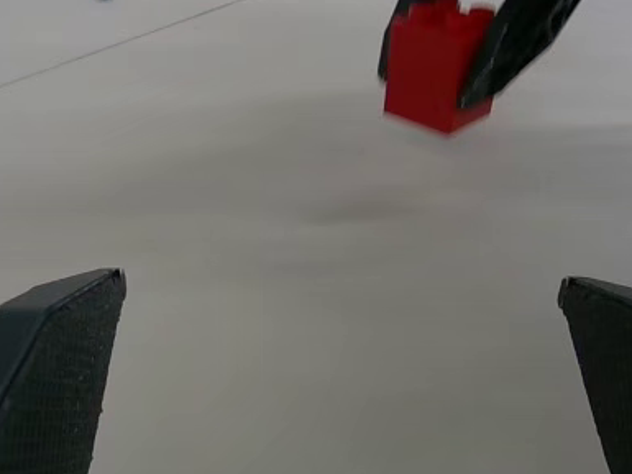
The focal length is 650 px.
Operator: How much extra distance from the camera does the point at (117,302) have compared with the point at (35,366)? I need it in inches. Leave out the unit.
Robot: 1.3
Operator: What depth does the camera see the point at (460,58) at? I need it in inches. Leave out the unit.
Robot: 9.6
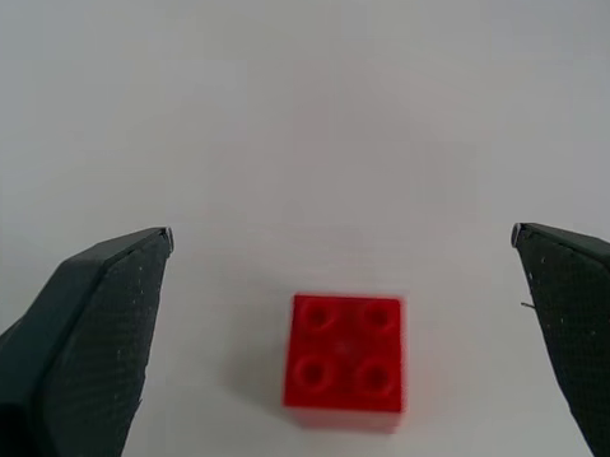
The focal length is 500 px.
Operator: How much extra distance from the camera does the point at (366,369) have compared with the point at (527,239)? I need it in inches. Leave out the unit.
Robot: 1.2
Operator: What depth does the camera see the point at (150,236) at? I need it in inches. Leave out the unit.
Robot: 3.8
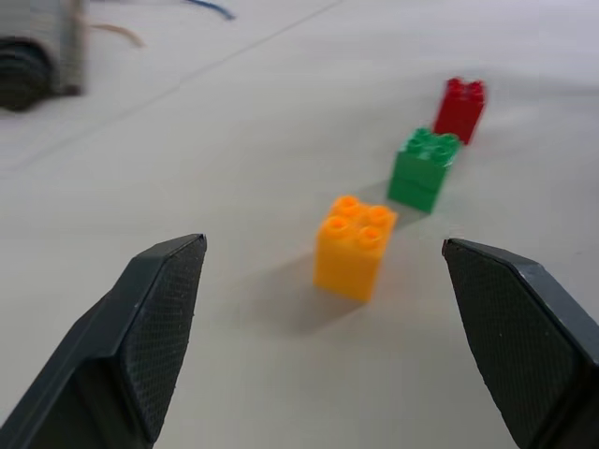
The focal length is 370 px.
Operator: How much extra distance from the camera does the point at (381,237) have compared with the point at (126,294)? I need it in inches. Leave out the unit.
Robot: 3.8
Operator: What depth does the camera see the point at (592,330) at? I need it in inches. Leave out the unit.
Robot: 2.4
